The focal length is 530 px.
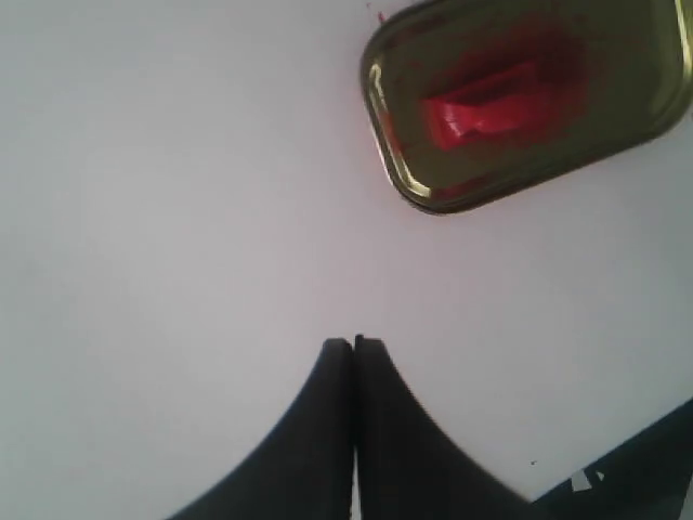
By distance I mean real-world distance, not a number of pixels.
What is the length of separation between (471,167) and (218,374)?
0.482 feet

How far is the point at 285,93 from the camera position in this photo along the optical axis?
8.60 inches

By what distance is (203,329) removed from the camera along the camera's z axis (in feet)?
0.789

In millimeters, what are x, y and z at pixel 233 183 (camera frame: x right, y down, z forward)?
(-47, -22, 226)

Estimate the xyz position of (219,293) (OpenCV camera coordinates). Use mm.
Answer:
(-56, 25, 237)

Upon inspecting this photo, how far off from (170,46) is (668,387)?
27.7 centimetres

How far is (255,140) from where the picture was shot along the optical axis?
222 millimetres

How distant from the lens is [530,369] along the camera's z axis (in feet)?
0.844

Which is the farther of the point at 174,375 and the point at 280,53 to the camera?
the point at 174,375

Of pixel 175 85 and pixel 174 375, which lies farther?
pixel 174 375

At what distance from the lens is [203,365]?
245mm

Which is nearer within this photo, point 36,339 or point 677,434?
point 36,339

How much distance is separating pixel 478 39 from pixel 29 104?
18.1cm

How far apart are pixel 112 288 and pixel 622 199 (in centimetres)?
22.8

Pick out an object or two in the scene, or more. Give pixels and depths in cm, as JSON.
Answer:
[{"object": "red stamp", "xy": [482, 108], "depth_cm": 22.3}]

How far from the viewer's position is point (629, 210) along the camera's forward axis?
9.48 inches

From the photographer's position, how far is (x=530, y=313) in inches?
9.85

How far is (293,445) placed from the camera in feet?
0.248
